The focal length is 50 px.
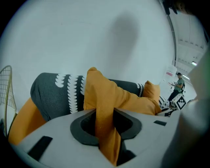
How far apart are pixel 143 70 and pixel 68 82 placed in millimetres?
637

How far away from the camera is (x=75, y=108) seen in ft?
0.762

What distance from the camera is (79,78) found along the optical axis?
238 mm

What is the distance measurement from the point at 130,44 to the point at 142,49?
6.20 inches

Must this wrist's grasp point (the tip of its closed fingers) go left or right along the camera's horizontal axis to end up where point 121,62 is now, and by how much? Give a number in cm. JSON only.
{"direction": "right", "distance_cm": 10.6}

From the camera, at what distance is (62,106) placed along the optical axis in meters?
0.200

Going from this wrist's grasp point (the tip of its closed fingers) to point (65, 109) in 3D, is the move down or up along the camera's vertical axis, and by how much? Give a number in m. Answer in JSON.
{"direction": "down", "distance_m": 0.086}

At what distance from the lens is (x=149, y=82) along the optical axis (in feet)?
1.146

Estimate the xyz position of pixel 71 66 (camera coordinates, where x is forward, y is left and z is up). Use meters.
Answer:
(0.225, 0.182, 0.092)

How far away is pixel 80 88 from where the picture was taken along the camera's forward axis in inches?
9.14

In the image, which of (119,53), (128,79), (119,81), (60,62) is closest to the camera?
(60,62)

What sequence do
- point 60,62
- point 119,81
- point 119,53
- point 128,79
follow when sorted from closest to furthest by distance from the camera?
point 60,62, point 119,53, point 119,81, point 128,79

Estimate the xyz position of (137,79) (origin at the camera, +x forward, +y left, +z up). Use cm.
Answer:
(46.7, -33.3, 3.7)

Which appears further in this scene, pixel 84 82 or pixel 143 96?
pixel 143 96

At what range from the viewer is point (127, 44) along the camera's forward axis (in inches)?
10.62

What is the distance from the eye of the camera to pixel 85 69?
0.261 metres

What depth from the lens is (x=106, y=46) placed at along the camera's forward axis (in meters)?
0.243

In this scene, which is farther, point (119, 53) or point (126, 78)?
point (126, 78)

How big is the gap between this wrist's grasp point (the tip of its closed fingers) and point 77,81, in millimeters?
201

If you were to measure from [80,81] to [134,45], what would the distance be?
0.438 meters

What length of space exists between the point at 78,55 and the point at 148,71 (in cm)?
73.0

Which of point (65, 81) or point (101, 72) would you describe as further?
point (101, 72)

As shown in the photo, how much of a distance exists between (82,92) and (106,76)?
176 millimetres

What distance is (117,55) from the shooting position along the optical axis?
0.287 metres

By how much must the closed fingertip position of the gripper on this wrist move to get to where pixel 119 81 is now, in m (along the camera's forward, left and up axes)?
(0.246, -0.096, 0.065)

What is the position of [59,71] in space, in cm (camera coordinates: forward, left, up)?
(21.0, 25.0, 6.6)

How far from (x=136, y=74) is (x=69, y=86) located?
1.750 ft
